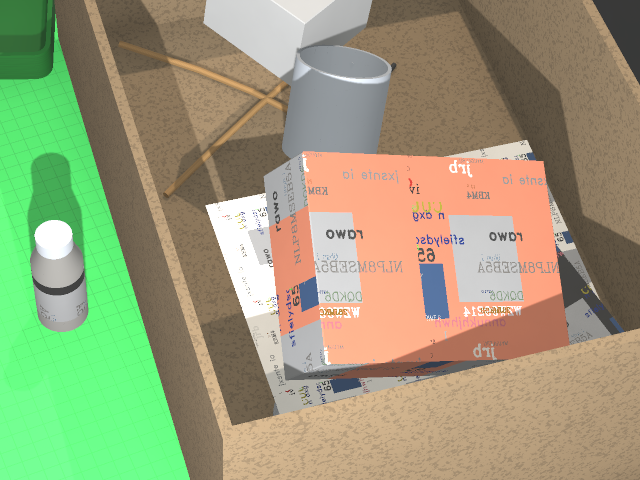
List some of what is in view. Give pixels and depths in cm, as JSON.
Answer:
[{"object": "box", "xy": [411, 264], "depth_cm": 126.4}]

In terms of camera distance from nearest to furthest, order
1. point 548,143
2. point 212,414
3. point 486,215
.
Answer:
point 212,414
point 486,215
point 548,143

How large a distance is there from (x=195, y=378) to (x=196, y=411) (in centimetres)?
4.2

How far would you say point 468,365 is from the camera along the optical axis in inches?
50.88

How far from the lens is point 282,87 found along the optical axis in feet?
5.36

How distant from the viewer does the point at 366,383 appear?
1370 millimetres

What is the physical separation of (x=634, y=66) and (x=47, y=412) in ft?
3.52

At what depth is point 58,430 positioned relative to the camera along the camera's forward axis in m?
1.40

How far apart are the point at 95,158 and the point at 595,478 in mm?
533

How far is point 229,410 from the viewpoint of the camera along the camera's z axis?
142.0 centimetres

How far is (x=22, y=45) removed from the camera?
5.436 ft

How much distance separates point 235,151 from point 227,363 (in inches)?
9.13

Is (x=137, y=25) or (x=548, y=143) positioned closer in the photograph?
(x=548, y=143)

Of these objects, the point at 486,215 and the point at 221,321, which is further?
the point at 221,321

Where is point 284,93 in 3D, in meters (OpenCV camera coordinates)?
(-0.033, -0.138, 1.635)

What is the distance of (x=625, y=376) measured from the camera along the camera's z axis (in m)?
1.25

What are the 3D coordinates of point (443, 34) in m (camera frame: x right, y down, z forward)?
(0.120, -0.200, 1.692)

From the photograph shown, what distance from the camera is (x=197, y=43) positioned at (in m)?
1.67
